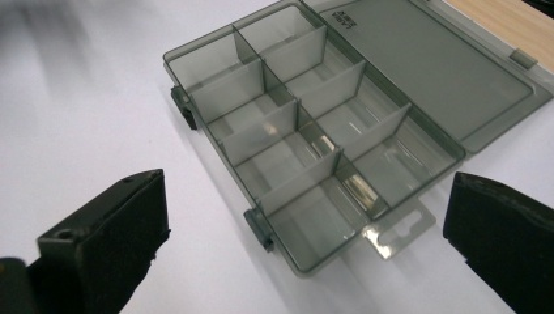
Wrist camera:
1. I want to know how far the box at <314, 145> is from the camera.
The estimated depth of the box at <314, 145> from the camera is 22.1 cm.
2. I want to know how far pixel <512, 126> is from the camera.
The estimated depth of pixel <512, 126> from the camera is 21.9 cm.
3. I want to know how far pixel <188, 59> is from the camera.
The estimated depth of pixel <188, 59> from the camera is 23.5 cm.
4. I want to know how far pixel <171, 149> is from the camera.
The estimated depth of pixel <171, 149> from the camera is 23.8 cm.
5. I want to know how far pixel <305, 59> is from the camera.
The estimated depth of pixel <305, 59> from the camera is 24.9 cm.
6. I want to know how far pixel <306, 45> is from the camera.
The estimated depth of pixel <306, 45> from the camera is 23.6 cm.
